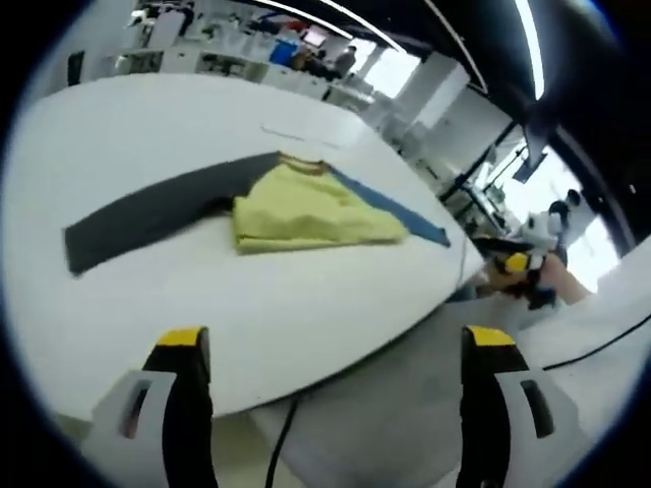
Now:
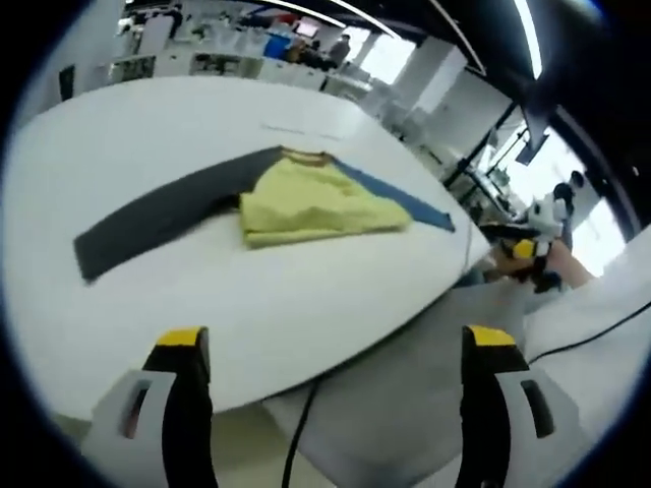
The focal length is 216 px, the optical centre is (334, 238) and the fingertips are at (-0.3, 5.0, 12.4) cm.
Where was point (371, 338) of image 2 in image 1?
[367, 347]
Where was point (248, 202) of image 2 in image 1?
[243, 206]
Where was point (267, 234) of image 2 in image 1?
[260, 240]
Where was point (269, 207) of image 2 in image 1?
[264, 212]
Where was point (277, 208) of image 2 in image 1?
[272, 213]
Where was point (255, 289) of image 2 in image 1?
[246, 295]
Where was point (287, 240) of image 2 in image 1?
[281, 248]
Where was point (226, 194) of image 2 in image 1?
[220, 196]
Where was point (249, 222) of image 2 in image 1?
[243, 226]
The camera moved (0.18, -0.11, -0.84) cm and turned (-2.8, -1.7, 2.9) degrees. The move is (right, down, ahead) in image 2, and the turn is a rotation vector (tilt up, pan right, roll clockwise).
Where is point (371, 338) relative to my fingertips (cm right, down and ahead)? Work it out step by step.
Same point in image 1: (367, 347)
Lens distortion: small
Without the rotation = (367, 347) rotated by (2.8, 1.7, -2.9) degrees = (378, 333)
Parallax in x = 378 - 371 = 7 px, too small to triangulate
Depth by eye ≈ 27.6 cm
Right of the camera ≈ 5.2 cm
Down from the camera ≈ 13.8 cm
From the fingertips = (right, down, depth) - fingertips = (5.2, 13.8, 27.6) - (-0.3, 5.0, 12.4) = (5.5, 8.8, 15.2) cm
Between the fingers? no
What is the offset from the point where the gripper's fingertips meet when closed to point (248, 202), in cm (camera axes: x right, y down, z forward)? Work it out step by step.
Same point in image 1: (243, 206)
Lens distortion: small
Without the rotation = (243, 206) rotated by (2.8, 1.7, -2.9) degrees = (248, 200)
Parallax in y = 200 - 202 = -2 px, too small to triangulate
Depth by eye ≈ 28.3 cm
Right of the camera ≈ -12.0 cm
Down from the camera ≈ -5.1 cm
From the fingertips = (right, down, depth) - fingertips = (-12.0, -5.1, 28.3) - (-0.3, 5.0, 12.4) = (-11.7, -10.1, 15.9) cm
Between the fingers? no
